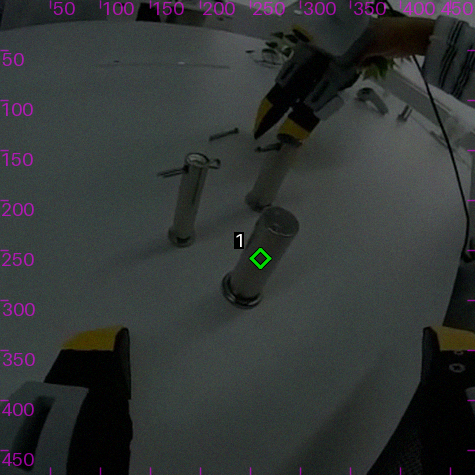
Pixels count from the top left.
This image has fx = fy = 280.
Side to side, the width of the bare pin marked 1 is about 1.8 centimetres.
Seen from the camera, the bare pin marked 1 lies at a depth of 13.5 centimetres.
